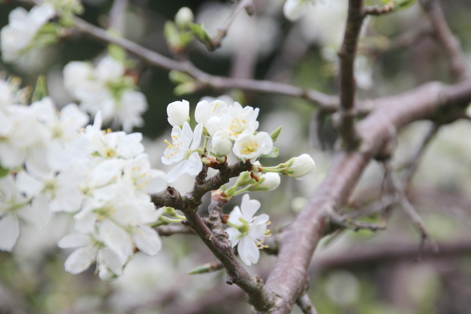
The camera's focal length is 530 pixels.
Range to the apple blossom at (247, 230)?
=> about 17.4 centimeters
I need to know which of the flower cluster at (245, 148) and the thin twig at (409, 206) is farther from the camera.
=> the thin twig
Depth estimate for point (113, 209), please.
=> about 14.8 centimeters
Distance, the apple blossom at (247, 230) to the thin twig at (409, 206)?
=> about 9.7 centimeters
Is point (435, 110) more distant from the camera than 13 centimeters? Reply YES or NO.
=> YES
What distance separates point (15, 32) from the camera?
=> about 27.0 centimeters
